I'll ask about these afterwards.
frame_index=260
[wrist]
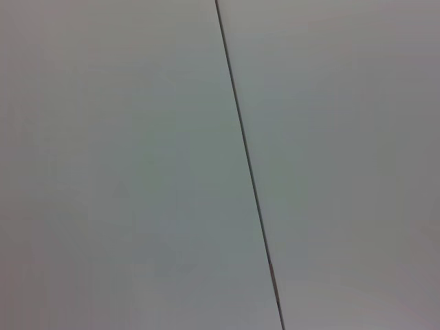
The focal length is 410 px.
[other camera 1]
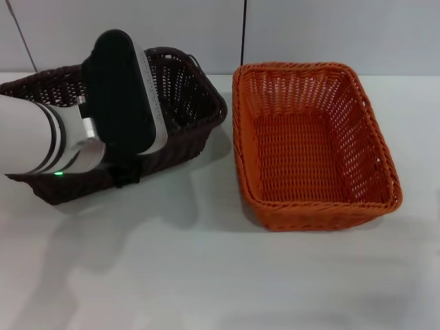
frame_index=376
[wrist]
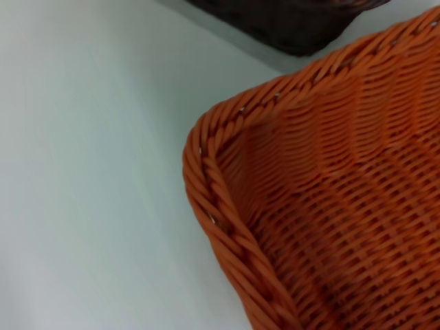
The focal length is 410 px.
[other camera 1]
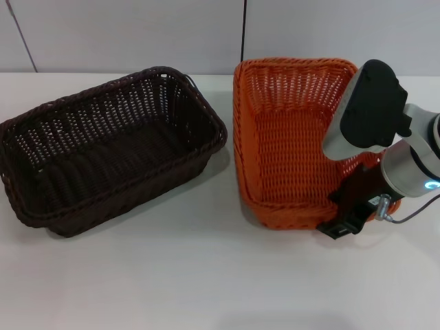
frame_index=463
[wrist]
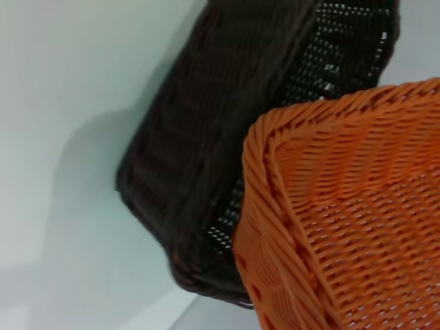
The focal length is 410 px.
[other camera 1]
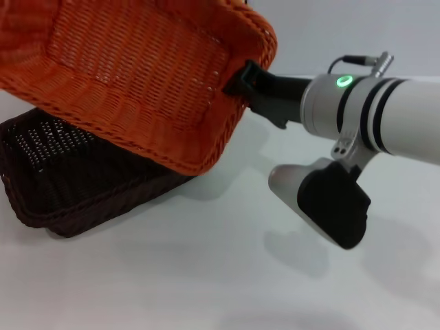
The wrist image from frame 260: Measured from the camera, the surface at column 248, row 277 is 50 centimetres away.
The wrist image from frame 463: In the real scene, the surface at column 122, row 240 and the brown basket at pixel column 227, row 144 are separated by 15 centimetres, point to point.
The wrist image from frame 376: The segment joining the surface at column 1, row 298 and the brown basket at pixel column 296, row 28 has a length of 23 centimetres.
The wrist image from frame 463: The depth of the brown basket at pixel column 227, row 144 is 23 centimetres.
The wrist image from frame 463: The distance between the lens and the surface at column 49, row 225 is 27 centimetres.
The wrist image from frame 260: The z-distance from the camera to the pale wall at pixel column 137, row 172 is 50 centimetres.
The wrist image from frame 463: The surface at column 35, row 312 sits 29 centimetres from the camera.
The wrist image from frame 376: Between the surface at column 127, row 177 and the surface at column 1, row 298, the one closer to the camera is the surface at column 1, row 298.
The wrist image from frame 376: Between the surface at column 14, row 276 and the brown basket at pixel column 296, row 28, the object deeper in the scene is the brown basket at pixel column 296, row 28.
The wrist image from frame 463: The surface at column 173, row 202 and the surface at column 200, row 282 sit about 5 centimetres from each other.
